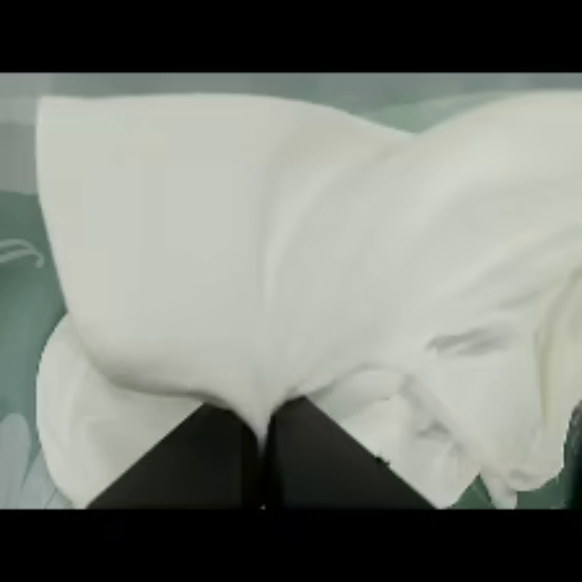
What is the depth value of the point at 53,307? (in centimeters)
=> About 20.8 cm.
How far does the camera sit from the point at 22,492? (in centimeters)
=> Somewhere near 21.2 cm.
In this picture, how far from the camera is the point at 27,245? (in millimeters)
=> Close to 199 mm.
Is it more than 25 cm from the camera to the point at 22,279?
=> No.
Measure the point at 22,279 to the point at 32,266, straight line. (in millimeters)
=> roughly 5 mm
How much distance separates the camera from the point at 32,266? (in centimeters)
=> Its depth is about 20.1 cm.
